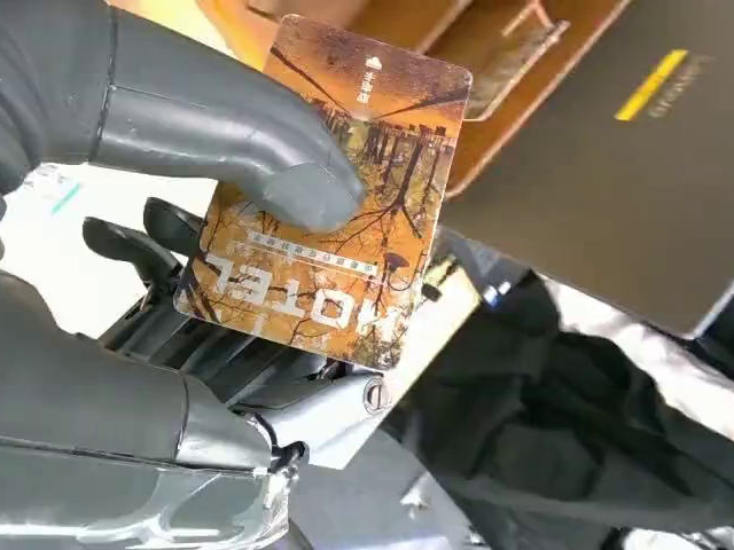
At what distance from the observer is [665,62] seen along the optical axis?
40.9 cm

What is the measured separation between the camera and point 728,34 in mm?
388

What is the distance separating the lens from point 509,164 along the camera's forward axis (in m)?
0.451

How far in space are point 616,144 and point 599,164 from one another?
0.020 meters

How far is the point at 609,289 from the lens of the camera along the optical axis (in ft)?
1.082

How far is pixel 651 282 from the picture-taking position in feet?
1.036

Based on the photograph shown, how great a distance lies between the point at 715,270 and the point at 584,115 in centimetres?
19.1

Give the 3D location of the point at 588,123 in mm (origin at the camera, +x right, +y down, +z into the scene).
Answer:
(185, -127, 422)

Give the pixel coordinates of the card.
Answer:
(398, 189)

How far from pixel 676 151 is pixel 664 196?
0.040 m

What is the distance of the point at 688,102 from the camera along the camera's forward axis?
37.5cm

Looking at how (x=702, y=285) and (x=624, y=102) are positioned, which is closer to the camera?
(x=702, y=285)

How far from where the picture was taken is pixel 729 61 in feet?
1.225

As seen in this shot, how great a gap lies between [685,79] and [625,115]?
46 millimetres

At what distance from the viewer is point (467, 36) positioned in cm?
23.5

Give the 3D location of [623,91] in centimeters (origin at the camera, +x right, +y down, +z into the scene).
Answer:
(21.2, -15.3, 42.0)
